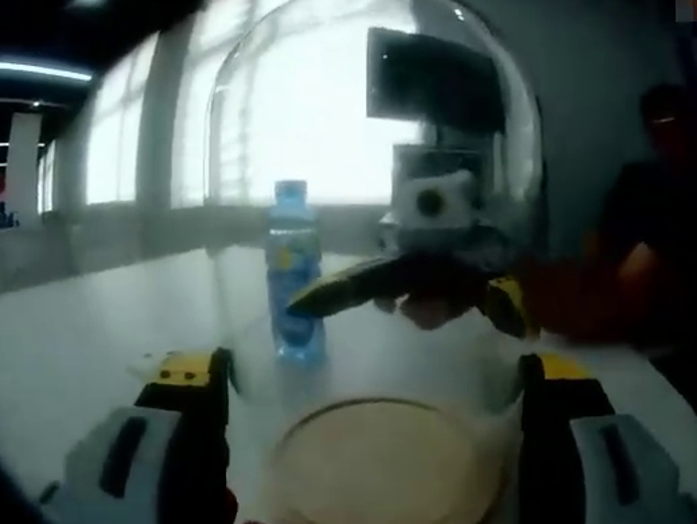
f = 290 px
- Could you estimate how far the spot at pixel <583, 72> is from the camera? Answer in metres. Tell me briefly.
- 0.750 m from the camera.
- Give me the depth of the spot at pixel <598, 119>. Answer in metres. Tell me briefly.
- Approximately 0.783 m.
- How far does the camera sit from the spot at pixel <552, 165>? Answer in metres. Tell me briefly.
- Around 0.924 m.
- When you look at this picture and think about how far things are from the camera, which would you say is nearer, the spot at pixel <516, 441> or the spot at pixel <472, 380>? Tell me briefly.
- Looks like the spot at pixel <516, 441>.
- Depth estimate for the spot at pixel <596, 358>, please. Answer in metres. Answer in a sentence.
- It's 0.241 m away.
- What's the depth to the spot at pixel <598, 113>? Answer in metres. Tell me briefly.
- Maybe 0.777 m.
